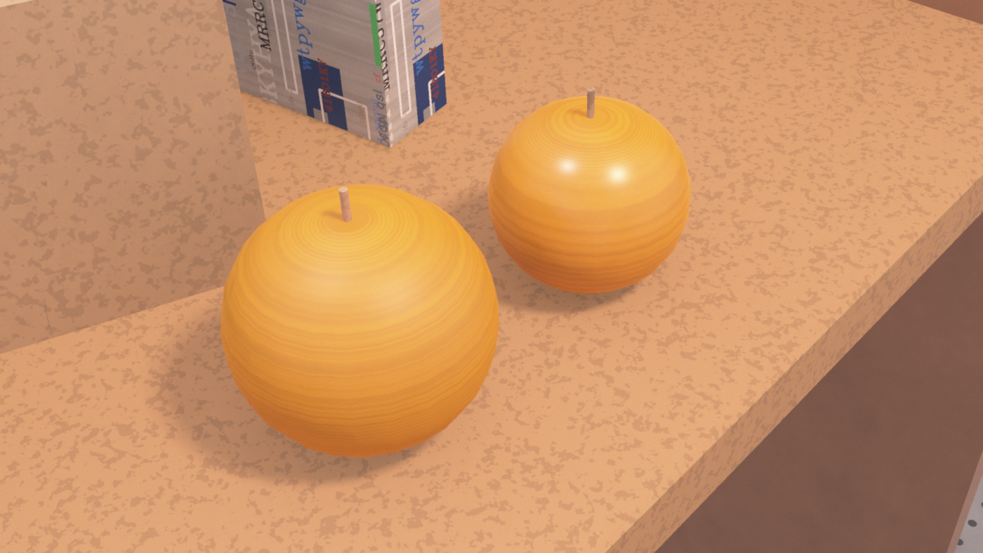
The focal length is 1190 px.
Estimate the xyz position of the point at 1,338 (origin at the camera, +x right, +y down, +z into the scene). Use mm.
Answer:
(-164, 21, 398)

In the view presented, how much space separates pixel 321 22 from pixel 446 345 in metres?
0.195

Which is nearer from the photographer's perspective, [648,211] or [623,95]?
[648,211]

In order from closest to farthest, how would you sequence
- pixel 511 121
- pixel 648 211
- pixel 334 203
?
pixel 334 203, pixel 648 211, pixel 511 121

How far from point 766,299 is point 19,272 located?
24.8 cm

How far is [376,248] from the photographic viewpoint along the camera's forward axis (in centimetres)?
32.1

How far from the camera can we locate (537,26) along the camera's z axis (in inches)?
22.03

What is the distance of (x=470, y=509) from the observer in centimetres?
34.5

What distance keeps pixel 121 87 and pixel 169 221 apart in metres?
0.053

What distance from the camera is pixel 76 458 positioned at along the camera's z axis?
36.5 centimetres

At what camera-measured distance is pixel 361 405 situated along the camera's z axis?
1.046 ft

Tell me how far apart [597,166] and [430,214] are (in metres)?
0.063

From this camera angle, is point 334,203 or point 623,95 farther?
point 623,95

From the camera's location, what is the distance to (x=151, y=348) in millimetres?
401

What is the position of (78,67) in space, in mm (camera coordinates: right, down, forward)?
(-122, -62, 353)

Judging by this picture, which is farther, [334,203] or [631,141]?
[631,141]

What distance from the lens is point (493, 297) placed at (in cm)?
34.5

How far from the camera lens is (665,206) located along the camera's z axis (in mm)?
380

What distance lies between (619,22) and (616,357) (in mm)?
225

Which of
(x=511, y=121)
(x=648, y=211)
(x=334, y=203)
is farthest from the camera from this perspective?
(x=511, y=121)

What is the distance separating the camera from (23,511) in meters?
0.350

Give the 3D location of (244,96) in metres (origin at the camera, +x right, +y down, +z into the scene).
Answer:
(-0.108, -0.079, 0.521)

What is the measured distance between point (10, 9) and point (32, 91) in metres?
0.027
